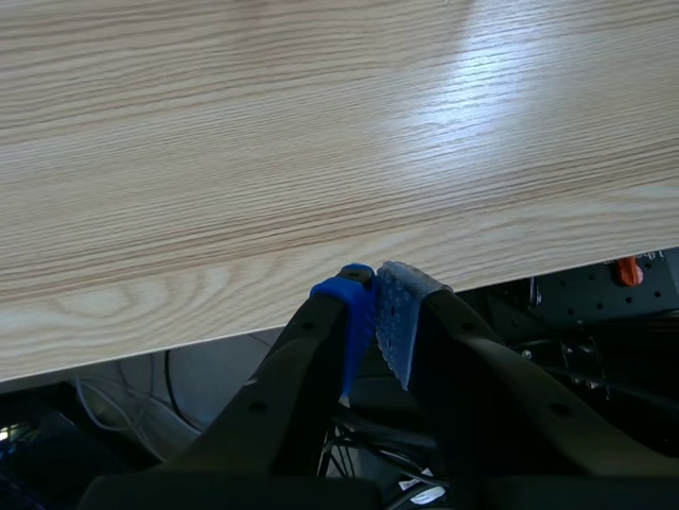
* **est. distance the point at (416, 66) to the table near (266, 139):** 8.8 cm
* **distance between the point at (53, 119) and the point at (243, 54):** 10.6 cm
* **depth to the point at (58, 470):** 77.9 cm
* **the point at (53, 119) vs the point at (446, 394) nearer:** the point at (446, 394)
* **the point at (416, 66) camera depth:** 22.1 cm
